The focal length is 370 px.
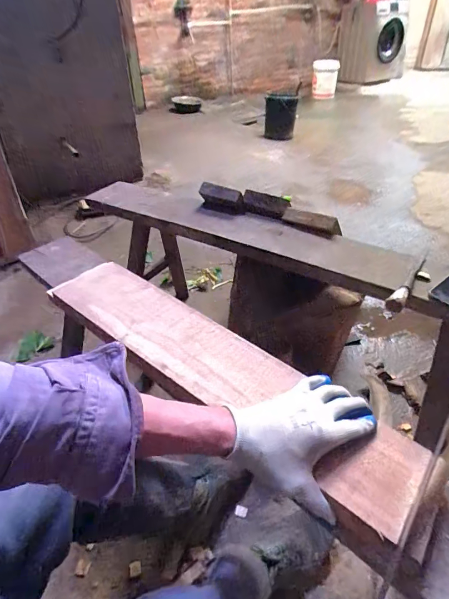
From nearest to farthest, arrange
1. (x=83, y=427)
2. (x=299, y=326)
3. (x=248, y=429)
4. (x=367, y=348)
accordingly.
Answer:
(x=83, y=427) < (x=248, y=429) < (x=299, y=326) < (x=367, y=348)

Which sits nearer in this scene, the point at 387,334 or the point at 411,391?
the point at 411,391

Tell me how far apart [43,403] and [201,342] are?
0.972ft

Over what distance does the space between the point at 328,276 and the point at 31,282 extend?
1292 mm

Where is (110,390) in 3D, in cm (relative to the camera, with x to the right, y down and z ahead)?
(-10.5, 8.4, 33.9)

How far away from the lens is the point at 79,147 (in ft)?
5.864

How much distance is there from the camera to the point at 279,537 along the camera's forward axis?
0.741m

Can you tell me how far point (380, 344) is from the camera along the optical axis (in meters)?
1.284

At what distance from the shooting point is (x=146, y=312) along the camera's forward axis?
0.627m

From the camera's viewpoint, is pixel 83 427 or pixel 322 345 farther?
pixel 322 345

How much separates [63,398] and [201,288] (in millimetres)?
1233

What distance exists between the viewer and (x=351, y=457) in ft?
1.369

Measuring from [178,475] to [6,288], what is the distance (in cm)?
126.2

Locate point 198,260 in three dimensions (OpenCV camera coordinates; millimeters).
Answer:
(-117, -176, 1668)

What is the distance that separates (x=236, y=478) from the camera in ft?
2.748

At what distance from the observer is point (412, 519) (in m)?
0.357

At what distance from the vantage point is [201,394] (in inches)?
19.15

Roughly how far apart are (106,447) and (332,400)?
0.867ft

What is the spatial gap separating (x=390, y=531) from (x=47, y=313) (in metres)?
1.524

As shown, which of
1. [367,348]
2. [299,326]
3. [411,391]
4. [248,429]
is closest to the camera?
[248,429]

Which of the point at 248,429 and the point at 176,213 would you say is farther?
the point at 176,213

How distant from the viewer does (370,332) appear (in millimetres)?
1345

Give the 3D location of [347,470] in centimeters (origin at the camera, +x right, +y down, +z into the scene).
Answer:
(13.5, 18.8, 40.4)
